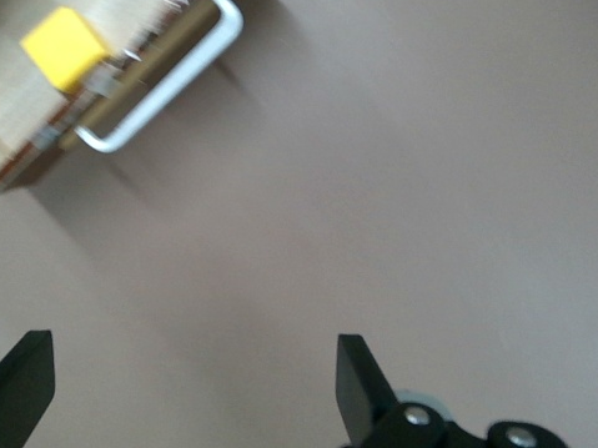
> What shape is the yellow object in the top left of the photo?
Roughly a cube
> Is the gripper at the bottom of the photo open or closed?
Open
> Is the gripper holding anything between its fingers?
No, there is nothing between the gripper's fingers.
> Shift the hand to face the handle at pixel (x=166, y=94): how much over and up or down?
Shift it 3.9 cm left and 9.4 cm up.
